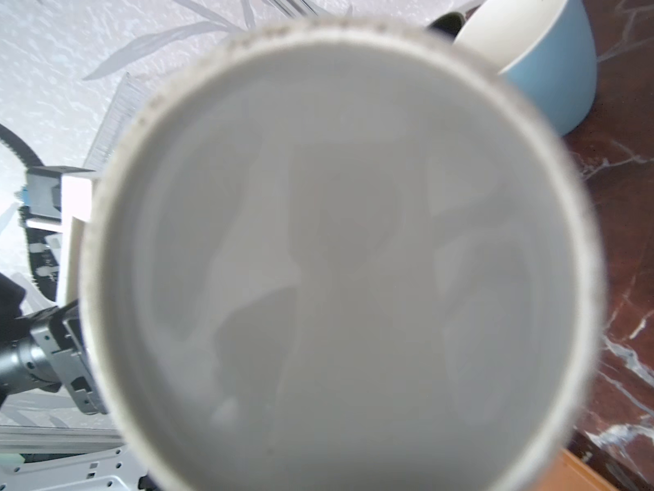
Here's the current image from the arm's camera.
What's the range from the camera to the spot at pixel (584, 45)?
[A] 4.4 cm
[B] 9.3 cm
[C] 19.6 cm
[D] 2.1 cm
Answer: C
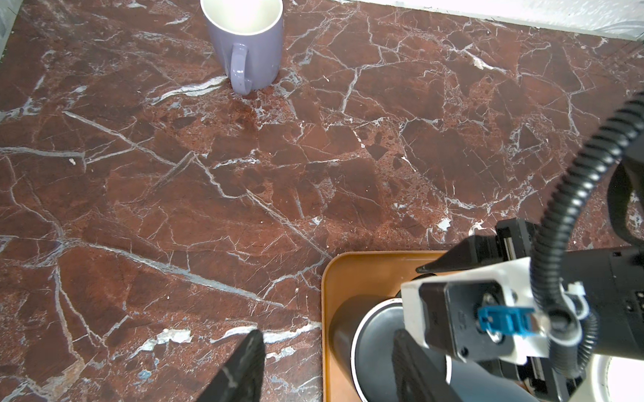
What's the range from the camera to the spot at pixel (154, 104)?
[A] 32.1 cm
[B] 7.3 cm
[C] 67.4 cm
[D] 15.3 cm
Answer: A
